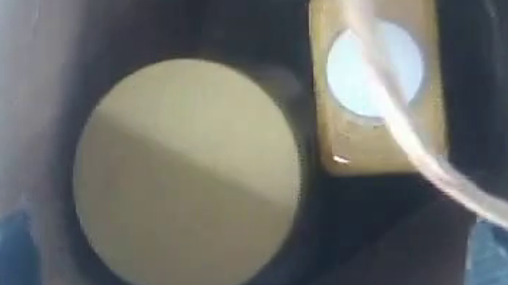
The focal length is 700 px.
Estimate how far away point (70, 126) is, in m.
0.28
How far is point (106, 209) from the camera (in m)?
0.28
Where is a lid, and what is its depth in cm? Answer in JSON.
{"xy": [188, 169], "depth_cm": 27.0}
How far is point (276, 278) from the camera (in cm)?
28.2
